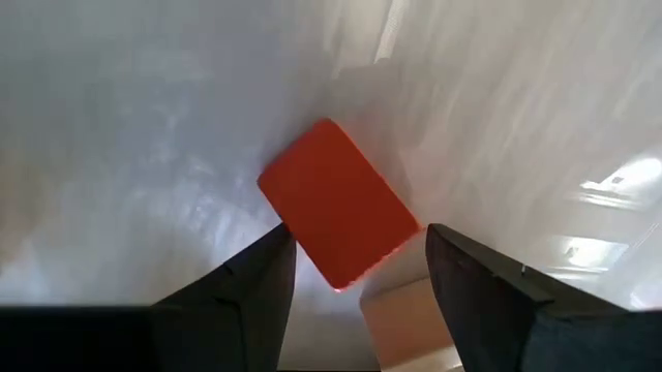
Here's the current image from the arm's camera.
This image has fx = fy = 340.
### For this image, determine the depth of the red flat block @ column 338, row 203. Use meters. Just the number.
0.093

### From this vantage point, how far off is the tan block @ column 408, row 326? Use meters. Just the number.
0.125

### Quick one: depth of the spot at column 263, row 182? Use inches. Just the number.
3.9

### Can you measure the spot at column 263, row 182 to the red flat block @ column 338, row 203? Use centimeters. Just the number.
2.4

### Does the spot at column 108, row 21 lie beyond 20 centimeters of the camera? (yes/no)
No.

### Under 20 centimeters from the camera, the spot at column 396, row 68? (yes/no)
Yes.

